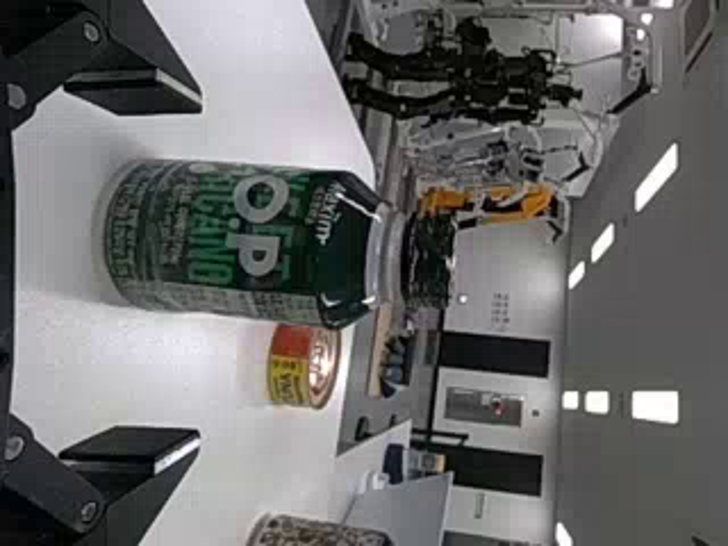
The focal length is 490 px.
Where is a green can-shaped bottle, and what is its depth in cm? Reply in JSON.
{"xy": [255, 242], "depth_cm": 18.0}
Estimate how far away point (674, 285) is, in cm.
486.5
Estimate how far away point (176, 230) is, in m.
0.184
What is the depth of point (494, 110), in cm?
286.8
